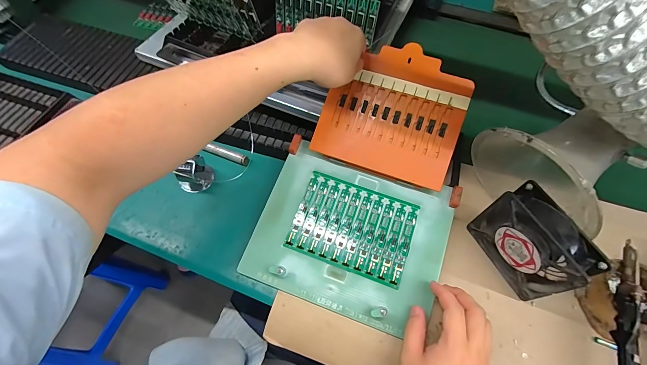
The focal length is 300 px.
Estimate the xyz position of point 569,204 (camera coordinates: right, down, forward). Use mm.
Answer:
(320, 28, 394)

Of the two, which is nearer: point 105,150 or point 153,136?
point 105,150

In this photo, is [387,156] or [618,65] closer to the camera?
[618,65]

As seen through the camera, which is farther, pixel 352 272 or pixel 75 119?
pixel 352 272

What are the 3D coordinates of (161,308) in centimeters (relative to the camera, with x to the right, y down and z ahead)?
(-56.9, 44.3, 106.7)

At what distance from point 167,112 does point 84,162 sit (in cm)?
7.7

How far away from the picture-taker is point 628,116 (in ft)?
0.92

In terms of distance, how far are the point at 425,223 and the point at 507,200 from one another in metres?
0.11

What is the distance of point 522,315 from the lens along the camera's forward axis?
1.305 ft

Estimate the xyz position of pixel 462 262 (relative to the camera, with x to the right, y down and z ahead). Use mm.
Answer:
(205, 118, 445)

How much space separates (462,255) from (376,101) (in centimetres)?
26.2

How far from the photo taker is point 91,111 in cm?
25.9

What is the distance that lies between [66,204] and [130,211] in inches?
9.78

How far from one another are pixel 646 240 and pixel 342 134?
0.48 metres

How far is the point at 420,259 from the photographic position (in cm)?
40.8

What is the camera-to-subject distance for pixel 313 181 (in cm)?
45.5

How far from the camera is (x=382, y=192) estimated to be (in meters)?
0.45

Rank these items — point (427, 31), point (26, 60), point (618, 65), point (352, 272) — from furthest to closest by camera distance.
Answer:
point (427, 31) → point (26, 60) → point (352, 272) → point (618, 65)

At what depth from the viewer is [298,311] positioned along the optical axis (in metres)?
0.40

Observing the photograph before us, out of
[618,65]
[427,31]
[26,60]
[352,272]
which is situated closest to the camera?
[618,65]

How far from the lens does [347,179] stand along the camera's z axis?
457mm

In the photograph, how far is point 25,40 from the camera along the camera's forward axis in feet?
1.95

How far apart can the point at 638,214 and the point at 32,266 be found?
74.1 centimetres
